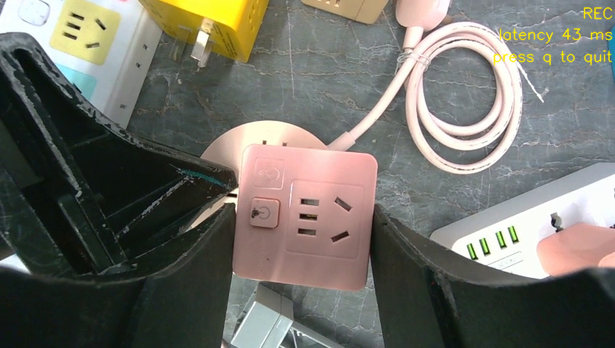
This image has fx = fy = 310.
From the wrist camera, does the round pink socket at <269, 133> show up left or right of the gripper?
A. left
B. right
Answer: A
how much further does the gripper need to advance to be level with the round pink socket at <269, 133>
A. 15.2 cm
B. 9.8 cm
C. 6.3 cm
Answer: C
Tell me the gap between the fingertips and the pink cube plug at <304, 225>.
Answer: 1.8 cm
